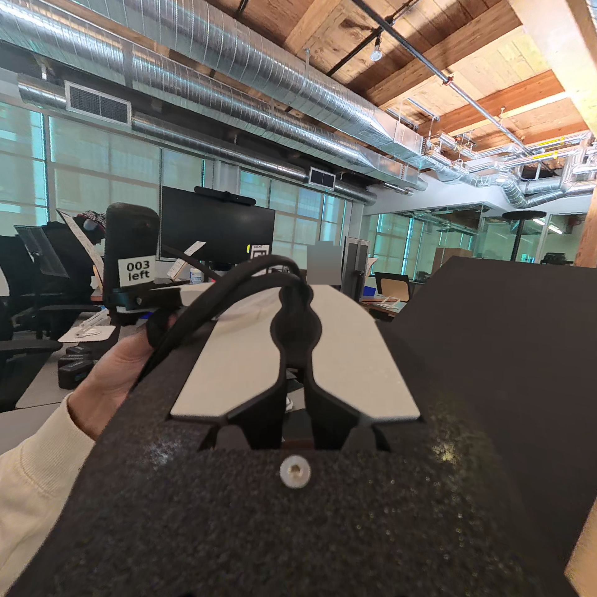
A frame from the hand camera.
Question: Say the depth of the dark monitor at (216,223). Use feet.
Answer: 12.5 ft

Question: Between the surface at (229,142) and the surface at (470,335), which is at greater depth?
Answer: the surface at (229,142)

Question: Could you estimate how far the surface at (243,3) is from the camera, in feet?
Answer: 7.7 ft

Question: How far would I have to move to get from the surface at (243,3) to the dark monitor at (216,223) in a straight line, in feet?
Answer: 7.5 ft

Question: How far would I have to move to get from the surface at (431,387) to the surface at (470,335) in a straight line, in feet?
Answer: 1.3 ft

